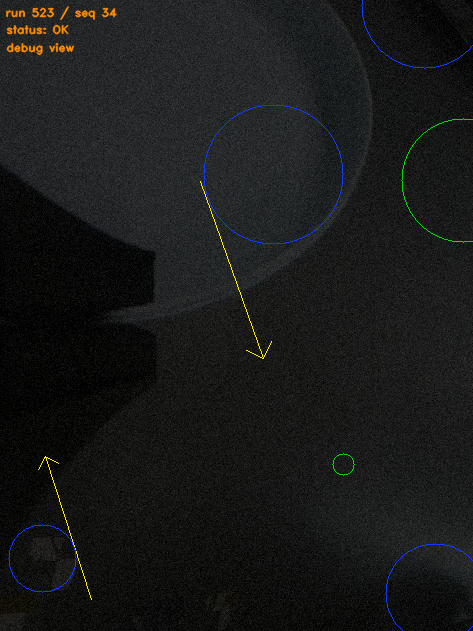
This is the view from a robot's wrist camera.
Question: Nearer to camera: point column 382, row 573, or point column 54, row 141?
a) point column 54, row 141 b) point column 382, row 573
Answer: a

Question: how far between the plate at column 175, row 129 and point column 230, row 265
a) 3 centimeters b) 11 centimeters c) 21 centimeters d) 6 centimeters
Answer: d

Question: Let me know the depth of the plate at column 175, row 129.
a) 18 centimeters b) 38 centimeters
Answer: a

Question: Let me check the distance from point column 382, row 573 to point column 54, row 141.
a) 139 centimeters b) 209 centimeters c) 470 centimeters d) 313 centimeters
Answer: b

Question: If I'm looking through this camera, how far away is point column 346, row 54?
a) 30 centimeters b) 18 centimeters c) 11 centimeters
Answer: b

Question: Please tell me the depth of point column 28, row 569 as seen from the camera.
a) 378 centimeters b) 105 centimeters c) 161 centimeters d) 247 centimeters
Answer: b

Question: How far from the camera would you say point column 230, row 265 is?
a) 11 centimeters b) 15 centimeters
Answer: b

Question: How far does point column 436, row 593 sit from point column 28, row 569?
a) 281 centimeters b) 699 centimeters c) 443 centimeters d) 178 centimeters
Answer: d

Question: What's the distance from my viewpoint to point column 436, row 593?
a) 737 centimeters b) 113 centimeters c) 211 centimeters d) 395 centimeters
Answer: c

